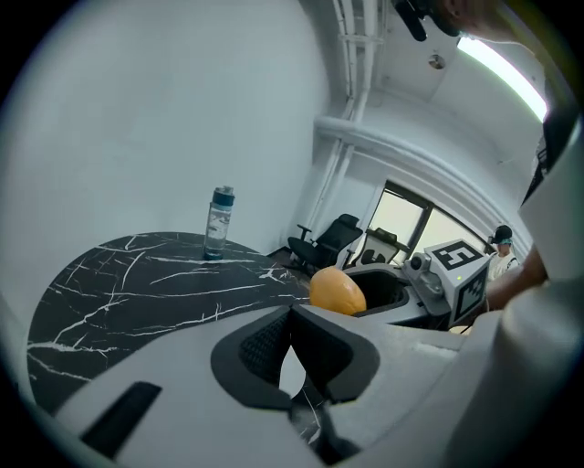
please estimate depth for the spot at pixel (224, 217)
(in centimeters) It's 42.9 centimeters away.
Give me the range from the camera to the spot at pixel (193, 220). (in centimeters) Depth: 72.1 centimeters.
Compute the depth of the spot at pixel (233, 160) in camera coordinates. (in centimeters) 78.2 centimeters, roughly.
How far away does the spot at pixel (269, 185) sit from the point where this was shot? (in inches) Looks like 50.4 inches.
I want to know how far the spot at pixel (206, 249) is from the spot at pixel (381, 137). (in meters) Approximately 1.938 meters.
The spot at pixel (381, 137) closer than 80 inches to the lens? Yes
